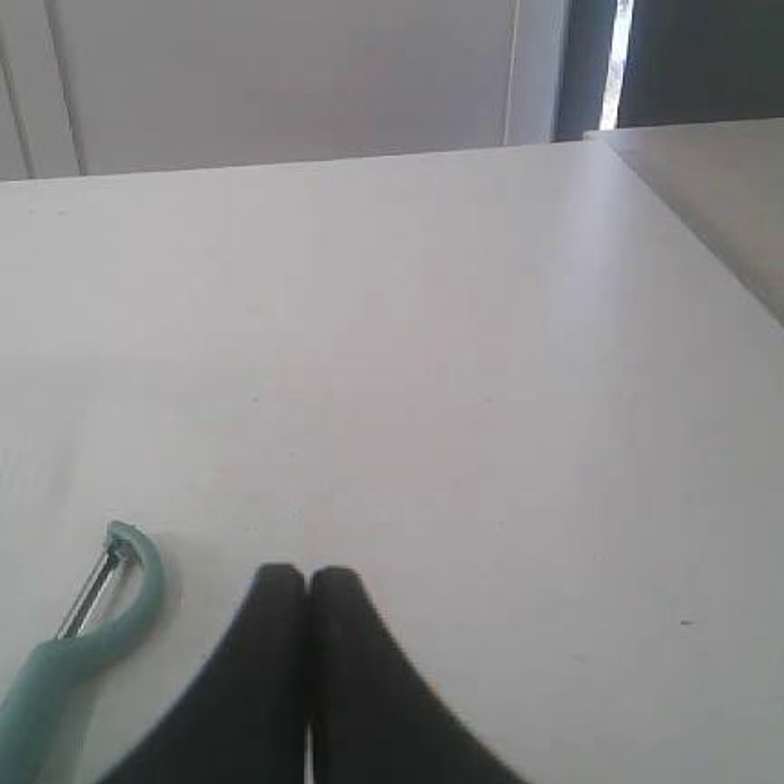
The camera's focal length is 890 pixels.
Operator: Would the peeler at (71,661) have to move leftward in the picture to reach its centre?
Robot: no
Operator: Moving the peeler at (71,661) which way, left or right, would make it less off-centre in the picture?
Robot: right
